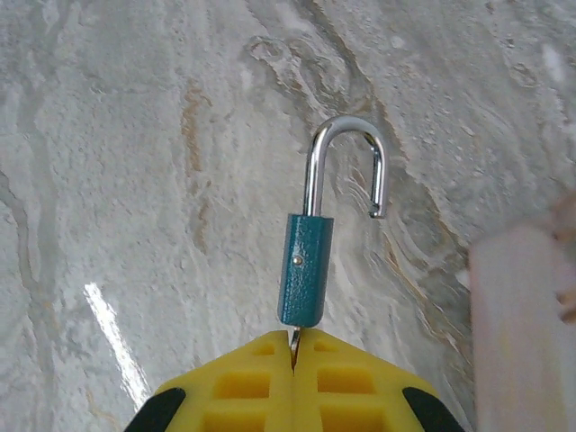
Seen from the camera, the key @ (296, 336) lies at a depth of 9 cm.
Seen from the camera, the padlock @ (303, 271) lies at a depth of 8 cm.
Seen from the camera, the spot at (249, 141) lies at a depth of 23 cm.
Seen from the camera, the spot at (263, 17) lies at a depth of 26 cm.
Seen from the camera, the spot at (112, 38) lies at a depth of 26 cm.
